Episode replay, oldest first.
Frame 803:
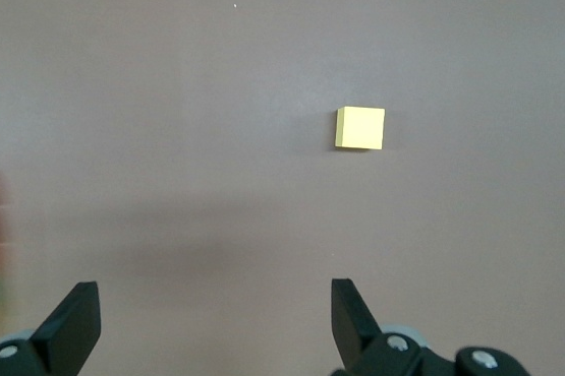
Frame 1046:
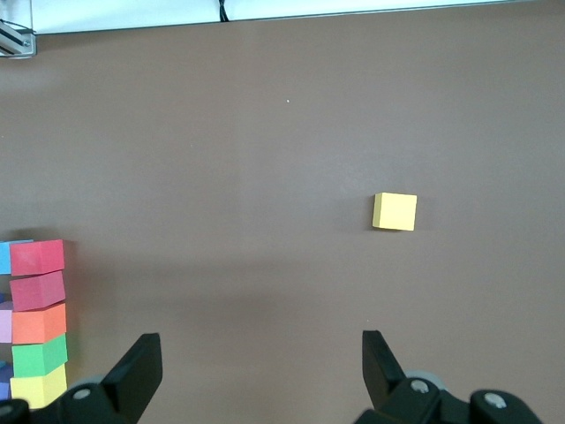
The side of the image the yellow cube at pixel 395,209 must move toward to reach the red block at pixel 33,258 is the left.
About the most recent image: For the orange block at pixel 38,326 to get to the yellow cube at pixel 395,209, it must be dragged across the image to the right.
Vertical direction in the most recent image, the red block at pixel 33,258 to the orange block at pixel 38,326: down.
